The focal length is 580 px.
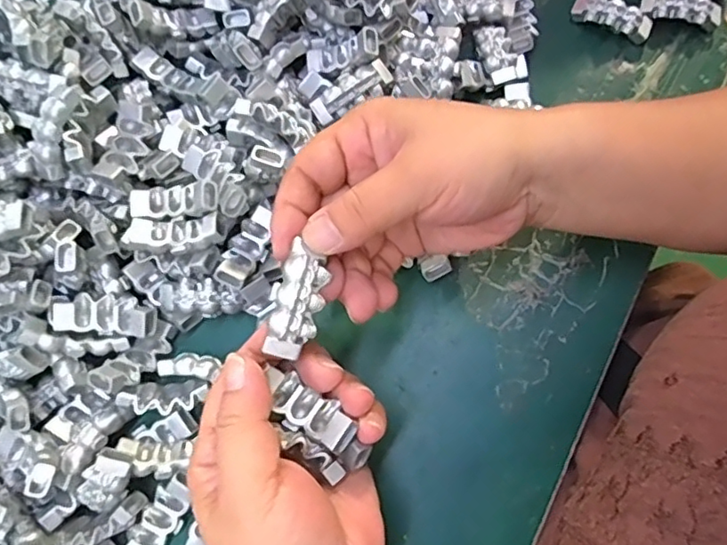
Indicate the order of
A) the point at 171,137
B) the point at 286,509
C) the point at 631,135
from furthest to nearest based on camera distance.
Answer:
the point at 171,137, the point at 631,135, the point at 286,509

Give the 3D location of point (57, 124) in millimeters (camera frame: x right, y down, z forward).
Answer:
(-153, -75, 313)

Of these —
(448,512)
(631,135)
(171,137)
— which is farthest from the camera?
(171,137)

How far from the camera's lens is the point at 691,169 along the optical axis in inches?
9.77

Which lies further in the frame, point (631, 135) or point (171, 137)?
point (171, 137)

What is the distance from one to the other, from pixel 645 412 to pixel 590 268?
0.105m

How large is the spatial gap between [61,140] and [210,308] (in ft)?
0.374

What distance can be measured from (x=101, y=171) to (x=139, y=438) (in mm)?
139

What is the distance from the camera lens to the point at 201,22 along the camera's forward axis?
0.360m

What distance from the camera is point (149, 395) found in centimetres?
31.5

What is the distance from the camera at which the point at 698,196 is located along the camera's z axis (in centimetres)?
25.5

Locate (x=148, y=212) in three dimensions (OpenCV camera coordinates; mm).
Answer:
(-110, -31, 315)

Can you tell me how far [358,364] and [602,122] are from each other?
0.568ft

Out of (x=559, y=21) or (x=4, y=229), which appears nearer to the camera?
(x=4, y=229)

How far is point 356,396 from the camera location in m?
0.242

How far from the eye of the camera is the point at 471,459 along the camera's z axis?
293 mm

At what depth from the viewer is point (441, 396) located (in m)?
0.306

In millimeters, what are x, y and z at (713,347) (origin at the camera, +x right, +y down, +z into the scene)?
(139, 30, 214)

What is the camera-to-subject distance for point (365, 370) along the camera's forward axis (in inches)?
12.35

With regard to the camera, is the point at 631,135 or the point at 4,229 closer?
the point at 631,135

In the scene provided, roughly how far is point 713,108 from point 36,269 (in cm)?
34.4

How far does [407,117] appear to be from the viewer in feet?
0.764

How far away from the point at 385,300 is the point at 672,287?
0.258 m
